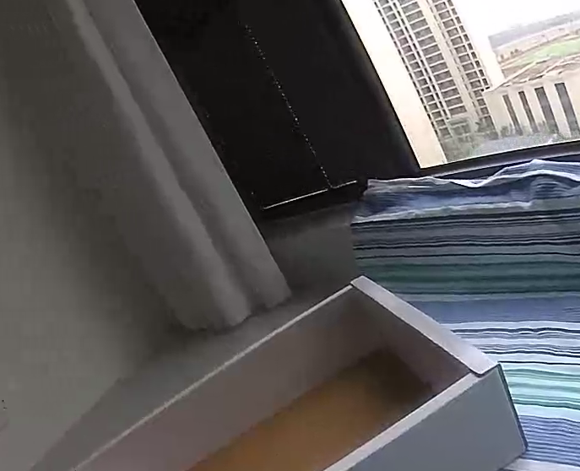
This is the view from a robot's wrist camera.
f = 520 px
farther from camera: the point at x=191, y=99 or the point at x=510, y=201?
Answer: The point at x=191, y=99
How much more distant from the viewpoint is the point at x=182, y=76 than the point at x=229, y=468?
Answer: About 57.0 cm
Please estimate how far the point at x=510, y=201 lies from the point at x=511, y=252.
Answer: About 6.9 cm
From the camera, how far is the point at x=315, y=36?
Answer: About 87.9 cm
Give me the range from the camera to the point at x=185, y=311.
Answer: About 115.7 cm
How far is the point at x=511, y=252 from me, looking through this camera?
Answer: About 63.7 cm
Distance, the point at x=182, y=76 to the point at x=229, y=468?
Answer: About 89.4 cm
